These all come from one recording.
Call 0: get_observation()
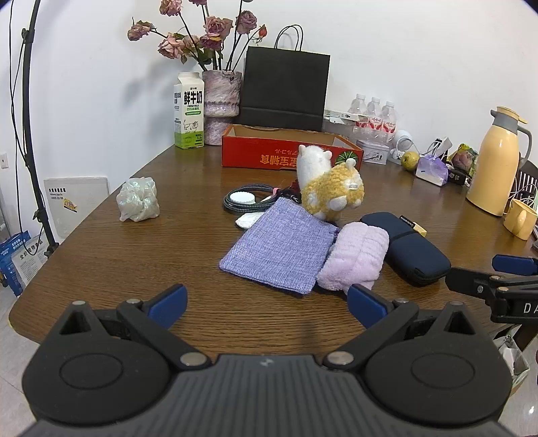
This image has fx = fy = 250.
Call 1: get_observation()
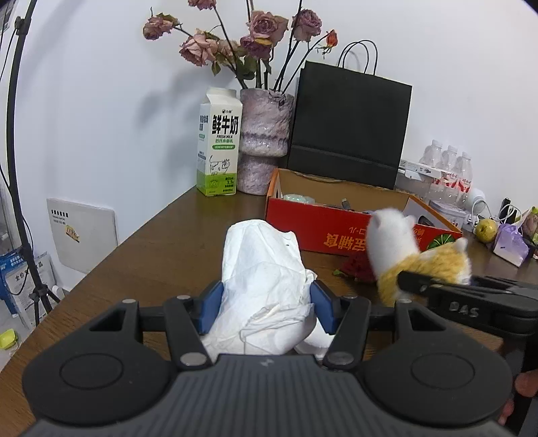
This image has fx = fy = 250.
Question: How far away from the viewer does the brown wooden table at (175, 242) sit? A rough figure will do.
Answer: 33 cm.

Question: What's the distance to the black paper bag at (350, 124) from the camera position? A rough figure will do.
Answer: 50 cm.

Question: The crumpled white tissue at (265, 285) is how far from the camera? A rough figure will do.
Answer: 14 cm.

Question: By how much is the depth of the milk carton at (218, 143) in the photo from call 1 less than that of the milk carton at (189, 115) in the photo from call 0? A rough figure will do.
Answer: 16 cm.

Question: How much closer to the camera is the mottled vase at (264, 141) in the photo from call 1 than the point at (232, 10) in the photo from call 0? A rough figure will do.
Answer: 10 cm.

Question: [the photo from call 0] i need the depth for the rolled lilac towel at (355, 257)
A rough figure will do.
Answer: 22 cm.

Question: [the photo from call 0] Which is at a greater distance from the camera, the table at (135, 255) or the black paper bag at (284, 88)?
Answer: The black paper bag.

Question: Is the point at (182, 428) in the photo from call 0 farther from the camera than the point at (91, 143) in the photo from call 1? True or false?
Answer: False.

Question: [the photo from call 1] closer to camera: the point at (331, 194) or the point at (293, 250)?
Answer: The point at (293, 250).

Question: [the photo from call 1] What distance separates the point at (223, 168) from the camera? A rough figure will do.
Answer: 52 cm.

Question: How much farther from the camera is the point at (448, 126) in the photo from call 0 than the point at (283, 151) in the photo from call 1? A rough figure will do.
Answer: 28 cm.

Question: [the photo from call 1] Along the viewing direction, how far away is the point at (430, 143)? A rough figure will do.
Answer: 58 cm.

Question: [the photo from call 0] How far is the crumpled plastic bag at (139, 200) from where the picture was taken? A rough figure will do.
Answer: 30 cm.

